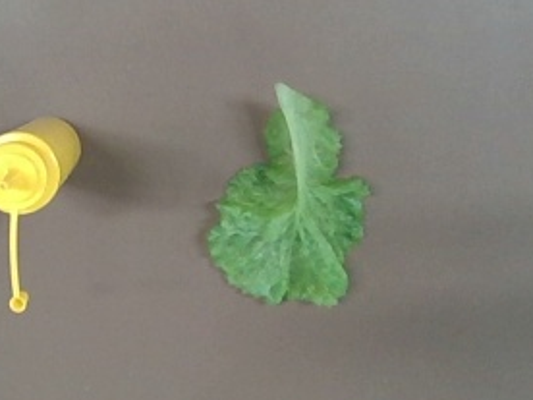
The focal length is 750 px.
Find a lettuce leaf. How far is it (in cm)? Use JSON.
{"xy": [288, 213], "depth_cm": 54.9}
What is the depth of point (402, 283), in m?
0.581
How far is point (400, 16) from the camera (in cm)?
54.5
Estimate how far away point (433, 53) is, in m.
0.550
